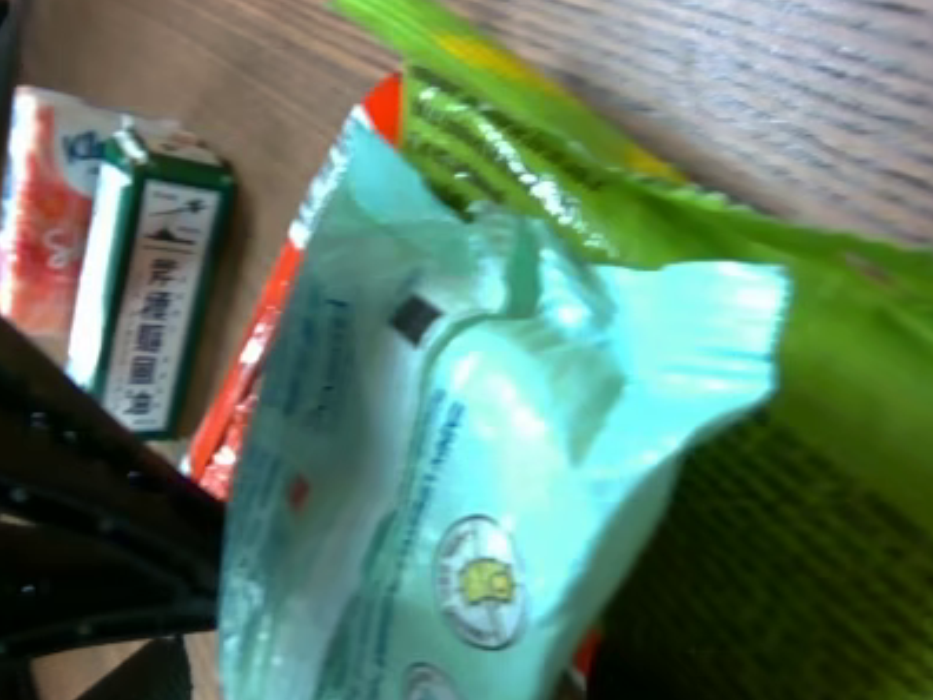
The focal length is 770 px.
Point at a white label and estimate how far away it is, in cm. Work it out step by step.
Location: (175, 225)
Endpoints: (122, 301), (192, 315)
Apparent size = sqrt((192 - 122)^2 + (315 - 301)^2) = 71 px
Physical size ≈ 2.1 cm
Distance = focal length * physical size / apparent size = 770 * 2.1 / 71 = 22.8 cm
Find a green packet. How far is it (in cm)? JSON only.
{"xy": [877, 609], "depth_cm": 7.4}
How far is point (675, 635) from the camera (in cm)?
9.1
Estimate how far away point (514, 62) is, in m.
0.11
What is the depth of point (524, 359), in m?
0.08
